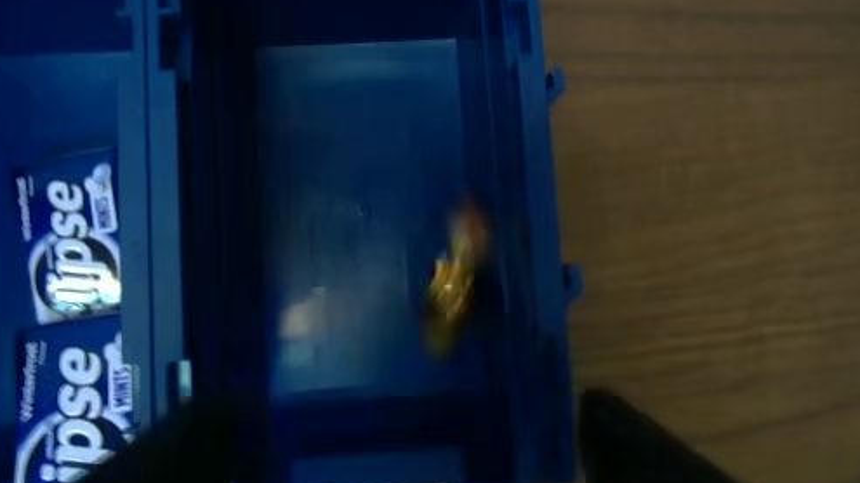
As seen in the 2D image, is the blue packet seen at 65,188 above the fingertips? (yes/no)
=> yes
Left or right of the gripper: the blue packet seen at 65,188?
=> left
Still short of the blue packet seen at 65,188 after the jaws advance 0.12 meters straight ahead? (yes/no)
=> no
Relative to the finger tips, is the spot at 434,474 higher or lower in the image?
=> lower
